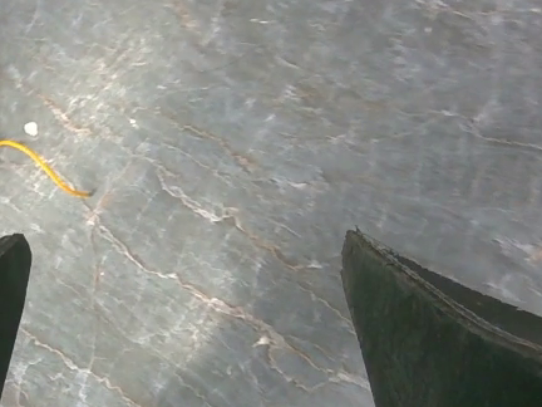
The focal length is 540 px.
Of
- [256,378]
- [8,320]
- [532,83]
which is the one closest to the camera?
[8,320]

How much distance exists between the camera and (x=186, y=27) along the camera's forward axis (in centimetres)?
25.5

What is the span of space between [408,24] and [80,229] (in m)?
0.18

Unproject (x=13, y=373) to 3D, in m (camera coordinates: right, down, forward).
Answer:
(-0.139, 0.092, 0.278)

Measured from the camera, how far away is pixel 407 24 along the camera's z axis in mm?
251

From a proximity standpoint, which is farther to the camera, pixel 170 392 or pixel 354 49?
pixel 170 392

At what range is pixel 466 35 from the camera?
25.1 centimetres

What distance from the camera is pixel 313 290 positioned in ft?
0.87

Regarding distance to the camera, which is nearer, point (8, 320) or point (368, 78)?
point (8, 320)

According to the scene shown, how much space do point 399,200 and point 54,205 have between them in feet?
0.56

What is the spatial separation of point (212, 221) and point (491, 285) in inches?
5.09

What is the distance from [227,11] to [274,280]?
13.0cm

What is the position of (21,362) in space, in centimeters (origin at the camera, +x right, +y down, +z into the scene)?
(-13.4, 8.6, 27.8)

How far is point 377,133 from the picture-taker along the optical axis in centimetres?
25.7

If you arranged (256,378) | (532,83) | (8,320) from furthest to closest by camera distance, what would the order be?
(256,378) → (532,83) → (8,320)

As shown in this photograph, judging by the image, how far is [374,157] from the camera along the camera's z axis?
0.26 meters

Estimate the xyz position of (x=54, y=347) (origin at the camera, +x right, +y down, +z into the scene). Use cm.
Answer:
(-11.4, 7.6, 27.6)

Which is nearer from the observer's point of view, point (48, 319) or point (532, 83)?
point (532, 83)

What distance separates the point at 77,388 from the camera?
27.7 centimetres

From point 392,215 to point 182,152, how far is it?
102 mm

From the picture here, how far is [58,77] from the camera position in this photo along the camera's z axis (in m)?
0.26

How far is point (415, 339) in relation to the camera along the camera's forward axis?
108 mm

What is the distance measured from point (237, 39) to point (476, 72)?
0.351 feet
